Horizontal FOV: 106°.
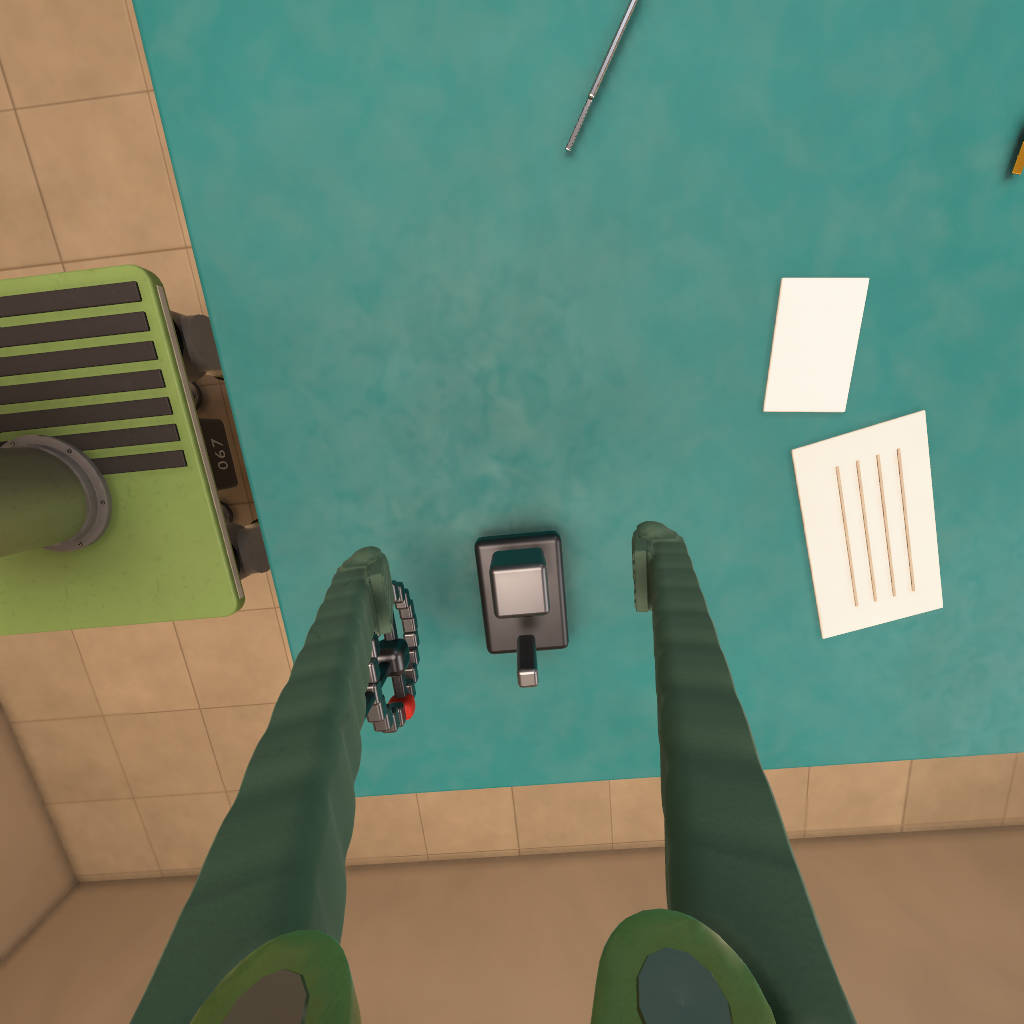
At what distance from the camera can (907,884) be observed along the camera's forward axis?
1259mm

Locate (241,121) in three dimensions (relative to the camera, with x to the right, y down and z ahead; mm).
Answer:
(-237, -342, 338)

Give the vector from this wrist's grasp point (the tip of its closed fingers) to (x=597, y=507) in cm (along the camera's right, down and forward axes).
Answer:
(9.1, -3.7, 17.5)

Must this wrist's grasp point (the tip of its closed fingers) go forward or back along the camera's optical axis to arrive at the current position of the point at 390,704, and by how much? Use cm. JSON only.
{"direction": "forward", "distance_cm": 8.6}

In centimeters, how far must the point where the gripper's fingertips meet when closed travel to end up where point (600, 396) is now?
22.9

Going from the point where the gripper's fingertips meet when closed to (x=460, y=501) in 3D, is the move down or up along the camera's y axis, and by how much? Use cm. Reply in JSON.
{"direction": "up", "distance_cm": 4.3}

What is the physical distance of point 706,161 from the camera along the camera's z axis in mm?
339

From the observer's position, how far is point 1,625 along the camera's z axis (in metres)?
0.71

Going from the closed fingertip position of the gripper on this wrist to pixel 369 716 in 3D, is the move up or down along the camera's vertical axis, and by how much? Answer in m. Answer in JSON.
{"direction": "down", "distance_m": 0.113}

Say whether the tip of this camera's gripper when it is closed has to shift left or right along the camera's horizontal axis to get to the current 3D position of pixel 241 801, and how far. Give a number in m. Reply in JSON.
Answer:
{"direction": "left", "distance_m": 0.052}

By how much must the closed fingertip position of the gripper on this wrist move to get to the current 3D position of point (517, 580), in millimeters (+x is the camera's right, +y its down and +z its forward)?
(5, 26, 96)

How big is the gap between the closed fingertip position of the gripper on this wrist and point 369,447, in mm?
242

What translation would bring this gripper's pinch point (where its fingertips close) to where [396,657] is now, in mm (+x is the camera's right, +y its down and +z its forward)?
(-90, 82, 71)

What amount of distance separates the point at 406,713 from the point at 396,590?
4.02 inches

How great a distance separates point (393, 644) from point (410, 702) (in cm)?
5.7

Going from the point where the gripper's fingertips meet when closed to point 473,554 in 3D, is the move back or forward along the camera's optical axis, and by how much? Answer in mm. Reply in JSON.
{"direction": "forward", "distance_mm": 188}

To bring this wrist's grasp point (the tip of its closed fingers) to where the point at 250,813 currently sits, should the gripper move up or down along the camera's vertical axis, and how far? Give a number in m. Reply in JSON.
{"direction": "down", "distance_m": 0.023}

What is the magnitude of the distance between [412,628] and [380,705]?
97 millimetres

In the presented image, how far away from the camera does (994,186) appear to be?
340mm

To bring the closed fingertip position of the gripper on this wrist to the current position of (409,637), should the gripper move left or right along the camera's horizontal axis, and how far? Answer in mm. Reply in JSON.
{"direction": "left", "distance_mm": 97}
